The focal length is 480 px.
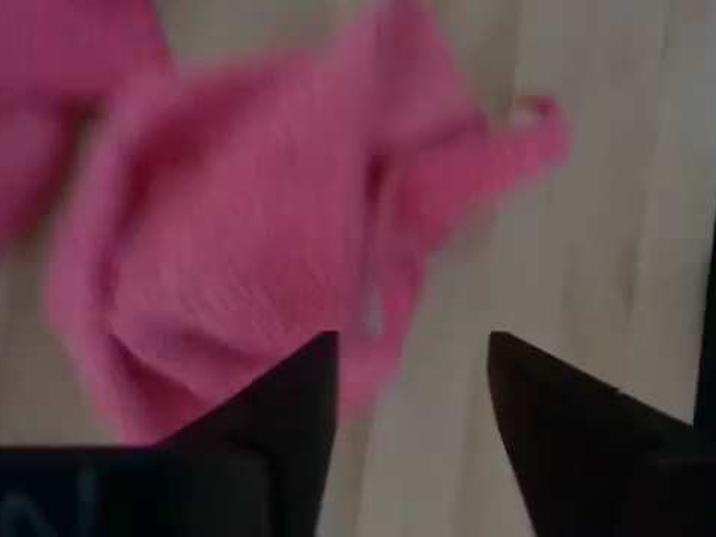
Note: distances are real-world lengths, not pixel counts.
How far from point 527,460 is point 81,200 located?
0.149 meters

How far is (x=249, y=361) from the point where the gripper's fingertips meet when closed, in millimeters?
71

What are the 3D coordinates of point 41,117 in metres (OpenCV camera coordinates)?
(-0.099, -0.048, 0.154)

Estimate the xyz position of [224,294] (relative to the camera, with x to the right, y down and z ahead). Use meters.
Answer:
(-0.041, 0.008, 0.152)

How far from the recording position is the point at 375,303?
17.9 centimetres

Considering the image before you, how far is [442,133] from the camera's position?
0.603ft

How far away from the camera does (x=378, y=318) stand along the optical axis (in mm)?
181

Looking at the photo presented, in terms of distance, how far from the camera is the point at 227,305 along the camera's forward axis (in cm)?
15.3

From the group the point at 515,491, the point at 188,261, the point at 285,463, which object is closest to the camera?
the point at 285,463

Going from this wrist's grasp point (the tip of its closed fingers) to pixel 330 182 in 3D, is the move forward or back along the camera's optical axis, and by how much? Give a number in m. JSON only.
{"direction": "forward", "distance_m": 0.049}

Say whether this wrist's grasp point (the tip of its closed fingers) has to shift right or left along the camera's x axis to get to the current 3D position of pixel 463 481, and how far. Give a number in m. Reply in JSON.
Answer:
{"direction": "right", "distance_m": 0.033}

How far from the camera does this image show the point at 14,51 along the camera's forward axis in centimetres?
14.4

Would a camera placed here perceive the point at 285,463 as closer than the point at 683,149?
Yes

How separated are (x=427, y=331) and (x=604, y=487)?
14.8 cm

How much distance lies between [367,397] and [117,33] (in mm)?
158

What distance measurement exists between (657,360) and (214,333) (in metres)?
0.235

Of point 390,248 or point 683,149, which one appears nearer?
point 390,248

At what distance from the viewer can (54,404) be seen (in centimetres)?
16.2

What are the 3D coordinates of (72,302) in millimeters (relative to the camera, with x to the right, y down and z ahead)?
(-88, 10, 151)

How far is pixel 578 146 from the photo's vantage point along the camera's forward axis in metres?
0.237

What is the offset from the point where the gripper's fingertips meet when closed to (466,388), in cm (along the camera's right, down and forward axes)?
(3.5, 3.4, 10.6)

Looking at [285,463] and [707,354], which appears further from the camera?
[707,354]

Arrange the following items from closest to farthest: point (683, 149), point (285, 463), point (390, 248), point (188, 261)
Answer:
point (285, 463)
point (188, 261)
point (390, 248)
point (683, 149)

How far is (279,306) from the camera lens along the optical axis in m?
0.156

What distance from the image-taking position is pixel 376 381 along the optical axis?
0.628 ft

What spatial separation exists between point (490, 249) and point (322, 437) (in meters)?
0.155

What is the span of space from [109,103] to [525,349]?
0.154 meters
